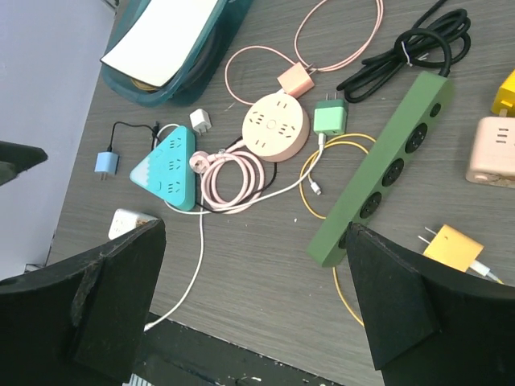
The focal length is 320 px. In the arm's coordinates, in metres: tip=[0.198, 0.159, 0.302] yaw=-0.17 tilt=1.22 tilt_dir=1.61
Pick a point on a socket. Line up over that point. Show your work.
Socket: at (414, 120)
Spot straight below the gripper: (371, 266)
Offset right in the image ≈ 0.073 m
Offset up in the image ≈ 0.146 m
Image right, in the arm's axes = (cos(yaw), sin(yaw)) = (cos(-0.17), sin(-0.17)) = (0.986, -0.169)
Image up, in the arm's axes = (-sin(yaw), cos(yaw)) = (0.169, 0.986)
Move = offset right × image right + offset up × image up = 0.073 × (0.986, -0.169) + 0.146 × (0.169, 0.986) = (0.097, 0.132) m
Target = tip + move = (0.198, 0.159) + (0.097, 0.132) = (0.295, 0.291) m
Distance to move = √(0.097² + 0.132²) = 0.164 m
Already lined up (within 0.02 m)? 0.164 ≥ 0.02, so no
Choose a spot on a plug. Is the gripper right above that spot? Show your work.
Plug: at (330, 122)
Spot straight below the gripper: (371, 266)
Offset right in the image ≈ -0.029 m
Offset up in the image ≈ 0.191 m
Image right, in the arm's axes = (cos(yaw), sin(yaw)) = (cos(-0.17), sin(-0.17)) = (0.986, -0.169)
Image up, in the arm's axes = (-sin(yaw), cos(yaw)) = (0.169, 0.986)
Move = offset right × image right + offset up × image up = -0.029 × (0.986, -0.169) + 0.191 × (0.169, 0.986) = (0.004, 0.193) m
Target = tip + move = (0.198, 0.159) + (0.004, 0.193) = (0.202, 0.352) m
Distance to move = √(0.004² + 0.193²) = 0.193 m
Lined up (within 0.02 m)? 0.193 ≥ 0.02, so no
